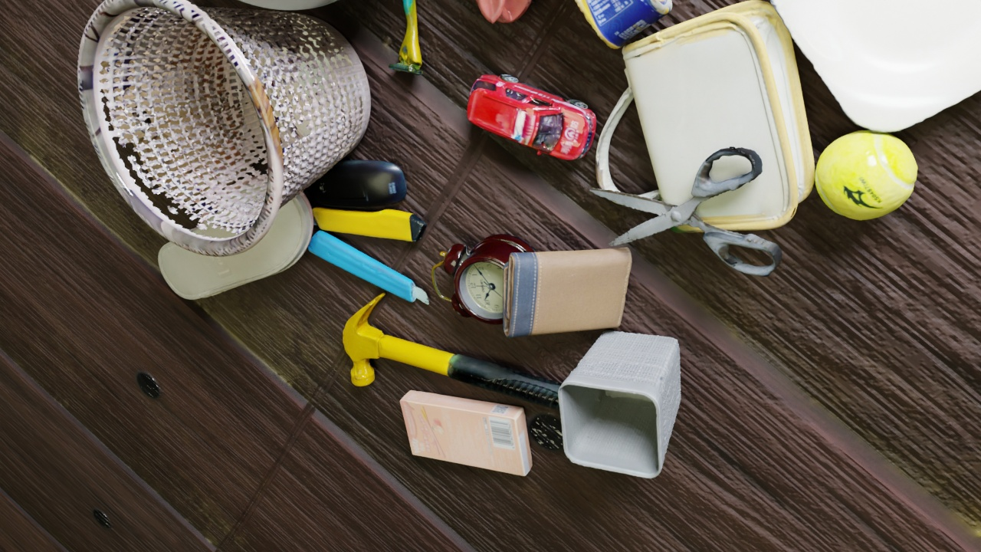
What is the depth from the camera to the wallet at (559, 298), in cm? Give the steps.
Opposite edges: (504, 295), (627, 289)
Physical size parallel to the image plane ≈ 11.5 cm
Size in the image = √((627 - 504)² + (295 - 289)²) = 123 px
Focal length ≈ 700 px
Depth = focal length · physical size / size in the image = 700 · 11.5 / 123 = 65.4 cm
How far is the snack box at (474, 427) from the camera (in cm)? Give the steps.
Opposite edges: (404, 421), (529, 441)
Physical size parallel to the image plane ≈ 15.1 cm
Size in the image = √((529 - 404)² + (441 - 421)²) = 127 px
Depth = focal length · physical size / size in the image = 700 · 15.1 / 127 = 83.2 cm
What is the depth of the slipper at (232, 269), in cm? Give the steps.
Opposite edges: (163, 278), (314, 221)
Physical size parallel to the image plane ≈ 19.5 cm
Size in the image = √((314 - 163)² + (278 - 221)²) = 161 px
Depth = focal length · physical size / size in the image = 700 · 19.5 / 161 = 84.8 cm
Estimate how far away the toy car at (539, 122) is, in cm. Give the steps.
Opposite edges: (469, 93), (593, 139)
Physical size parallel to the image plane ≈ 11.7 cm
Size in the image = √((593 - 469)² + (139 - 93)²) = 132 px
Depth = focal length · physical size / size in the image = 700 · 11.7 / 132 = 62.0 cm
